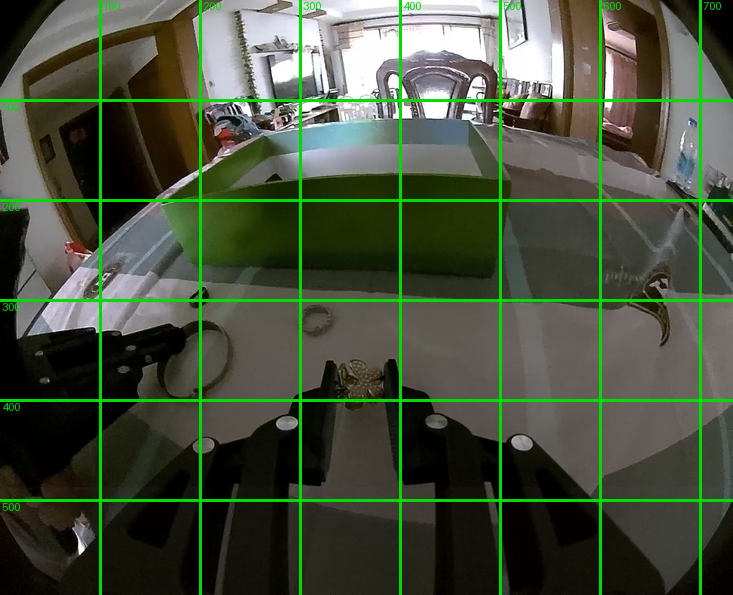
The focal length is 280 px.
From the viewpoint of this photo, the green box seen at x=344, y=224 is 0.180 meters away.
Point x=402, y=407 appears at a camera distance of 0.087 meters.
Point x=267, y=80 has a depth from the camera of 3.103 meters.
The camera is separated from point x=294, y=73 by 3.550 meters.
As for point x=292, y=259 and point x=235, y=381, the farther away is point x=292, y=259.
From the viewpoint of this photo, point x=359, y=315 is 0.179 meters away.
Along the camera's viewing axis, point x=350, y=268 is 0.209 meters out.
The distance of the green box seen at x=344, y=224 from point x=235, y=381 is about 0.121 meters.
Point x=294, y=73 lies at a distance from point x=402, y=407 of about 5.281 meters.
